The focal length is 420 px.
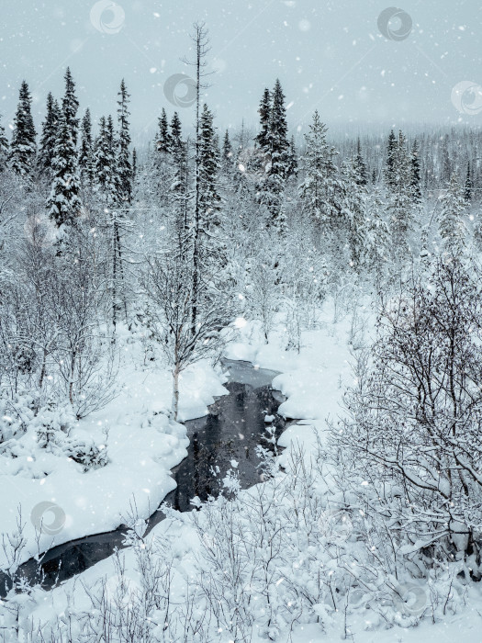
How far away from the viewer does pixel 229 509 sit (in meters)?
8.89

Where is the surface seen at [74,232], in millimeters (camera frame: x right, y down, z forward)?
(-10394, -5541, 26312)

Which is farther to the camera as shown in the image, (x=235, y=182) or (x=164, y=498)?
(x=235, y=182)

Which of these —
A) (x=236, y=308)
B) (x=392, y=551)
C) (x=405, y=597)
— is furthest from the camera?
(x=236, y=308)

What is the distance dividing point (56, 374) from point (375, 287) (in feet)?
85.9

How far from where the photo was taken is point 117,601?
5.66 m

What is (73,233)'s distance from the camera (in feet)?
87.8

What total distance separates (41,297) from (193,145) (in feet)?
43.1

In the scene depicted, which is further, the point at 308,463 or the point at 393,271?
the point at 393,271

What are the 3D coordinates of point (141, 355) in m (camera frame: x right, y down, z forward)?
(-5.34, 1.80, 22.64)

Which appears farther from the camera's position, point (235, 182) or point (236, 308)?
point (235, 182)

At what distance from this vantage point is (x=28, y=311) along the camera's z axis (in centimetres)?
1520

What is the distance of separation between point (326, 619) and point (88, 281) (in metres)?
15.2

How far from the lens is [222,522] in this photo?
695 cm

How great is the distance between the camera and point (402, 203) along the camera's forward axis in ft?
128

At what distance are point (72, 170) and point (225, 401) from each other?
2038 centimetres

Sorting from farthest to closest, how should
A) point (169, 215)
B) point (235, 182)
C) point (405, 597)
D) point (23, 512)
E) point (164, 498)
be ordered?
1. point (235, 182)
2. point (169, 215)
3. point (164, 498)
4. point (23, 512)
5. point (405, 597)

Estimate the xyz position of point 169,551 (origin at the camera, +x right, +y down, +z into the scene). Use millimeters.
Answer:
(-1398, 4489, 8211)

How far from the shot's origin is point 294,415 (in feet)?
55.0

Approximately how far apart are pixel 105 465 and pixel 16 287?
9504 mm

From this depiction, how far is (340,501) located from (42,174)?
138 ft

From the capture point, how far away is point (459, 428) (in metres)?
6.41

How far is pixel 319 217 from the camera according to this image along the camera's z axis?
34.4 meters
